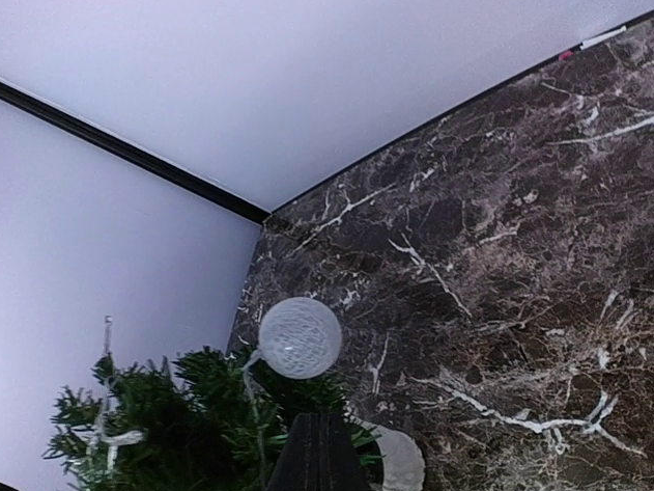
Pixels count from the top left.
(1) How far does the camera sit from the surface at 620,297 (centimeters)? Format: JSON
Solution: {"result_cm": 20}
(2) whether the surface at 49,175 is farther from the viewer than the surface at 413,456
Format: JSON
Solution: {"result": true}
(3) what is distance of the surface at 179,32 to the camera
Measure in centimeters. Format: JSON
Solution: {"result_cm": 43}
